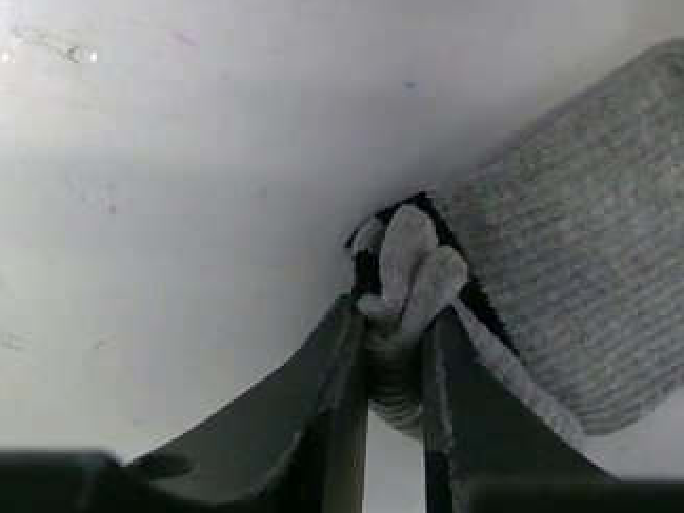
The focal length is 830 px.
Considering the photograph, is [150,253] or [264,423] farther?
[150,253]

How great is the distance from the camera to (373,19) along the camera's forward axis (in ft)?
0.437

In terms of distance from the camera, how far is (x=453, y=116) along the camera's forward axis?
0.477ft

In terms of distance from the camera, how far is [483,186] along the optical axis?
0.495 feet

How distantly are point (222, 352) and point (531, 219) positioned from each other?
0.065m

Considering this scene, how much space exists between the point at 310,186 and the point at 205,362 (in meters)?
0.042

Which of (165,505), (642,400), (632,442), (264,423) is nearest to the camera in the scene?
(165,505)

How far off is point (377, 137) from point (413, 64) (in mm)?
14

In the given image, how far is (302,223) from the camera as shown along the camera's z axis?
151mm

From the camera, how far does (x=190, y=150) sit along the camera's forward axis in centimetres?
13.9

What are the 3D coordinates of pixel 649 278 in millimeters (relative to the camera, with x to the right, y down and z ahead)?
(63, 5, 164)

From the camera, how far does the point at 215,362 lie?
0.164m

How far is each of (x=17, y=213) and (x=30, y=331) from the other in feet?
0.077

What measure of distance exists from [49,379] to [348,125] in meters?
0.072

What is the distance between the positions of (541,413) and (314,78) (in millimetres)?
84

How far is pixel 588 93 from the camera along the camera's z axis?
0.148 meters

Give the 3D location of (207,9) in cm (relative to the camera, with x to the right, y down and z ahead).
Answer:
(-2.0, -3.8, 12.7)

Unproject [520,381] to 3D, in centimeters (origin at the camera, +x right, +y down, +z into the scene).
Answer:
(3.7, 2.6, 16.7)

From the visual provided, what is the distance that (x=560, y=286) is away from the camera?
16.1 centimetres

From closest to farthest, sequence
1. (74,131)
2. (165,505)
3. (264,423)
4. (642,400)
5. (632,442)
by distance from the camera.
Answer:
(165,505) < (264,423) < (74,131) < (642,400) < (632,442)

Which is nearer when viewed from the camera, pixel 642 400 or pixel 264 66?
pixel 264 66

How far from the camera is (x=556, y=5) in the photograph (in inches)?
5.42

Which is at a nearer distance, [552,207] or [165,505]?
[165,505]
